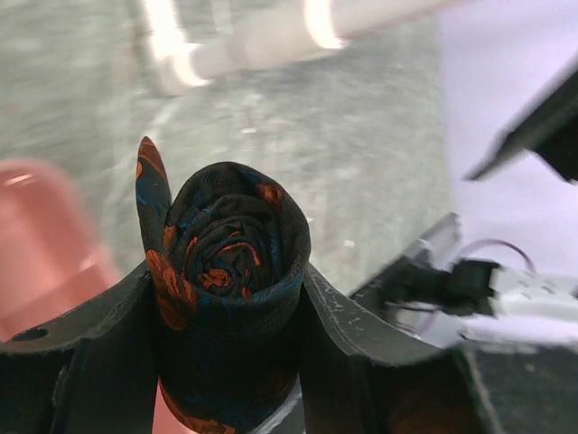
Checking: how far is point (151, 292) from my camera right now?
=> ~0.104 m
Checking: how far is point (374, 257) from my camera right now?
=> ~0.640 m
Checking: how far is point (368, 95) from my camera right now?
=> ~0.613 m
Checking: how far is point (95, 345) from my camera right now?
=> ~0.066 m
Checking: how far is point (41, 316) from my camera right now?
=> ~0.249 m
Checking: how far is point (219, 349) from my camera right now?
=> ~0.104 m
